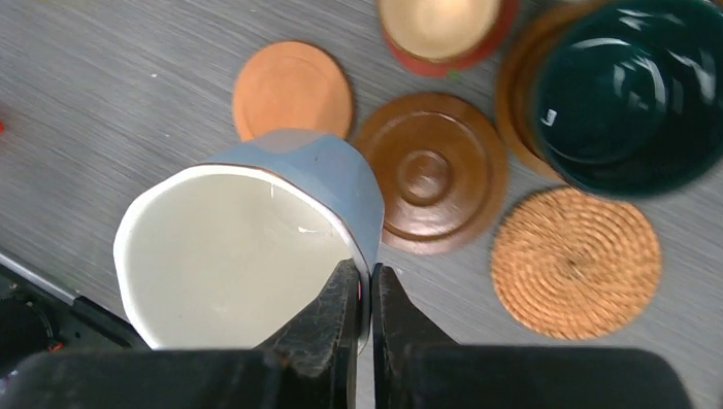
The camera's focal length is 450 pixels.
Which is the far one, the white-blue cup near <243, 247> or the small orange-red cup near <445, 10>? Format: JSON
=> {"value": "small orange-red cup"}
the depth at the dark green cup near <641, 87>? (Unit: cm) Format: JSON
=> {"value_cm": 24}
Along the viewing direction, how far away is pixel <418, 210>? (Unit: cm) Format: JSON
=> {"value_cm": 31}
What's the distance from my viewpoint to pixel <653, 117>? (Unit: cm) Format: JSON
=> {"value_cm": 24}
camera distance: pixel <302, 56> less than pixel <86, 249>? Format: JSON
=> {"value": true}
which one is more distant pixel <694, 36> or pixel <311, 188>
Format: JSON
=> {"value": "pixel <694, 36>"}
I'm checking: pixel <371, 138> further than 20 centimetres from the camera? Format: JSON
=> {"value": true}
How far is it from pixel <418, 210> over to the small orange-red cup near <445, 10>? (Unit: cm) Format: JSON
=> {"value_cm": 13}
